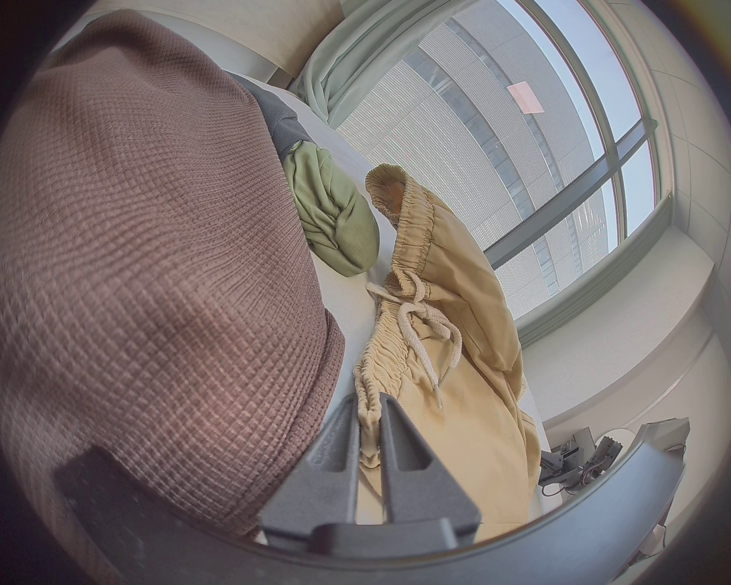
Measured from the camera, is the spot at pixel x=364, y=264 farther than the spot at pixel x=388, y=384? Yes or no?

yes

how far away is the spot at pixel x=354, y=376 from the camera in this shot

97mm

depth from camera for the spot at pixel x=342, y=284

145mm

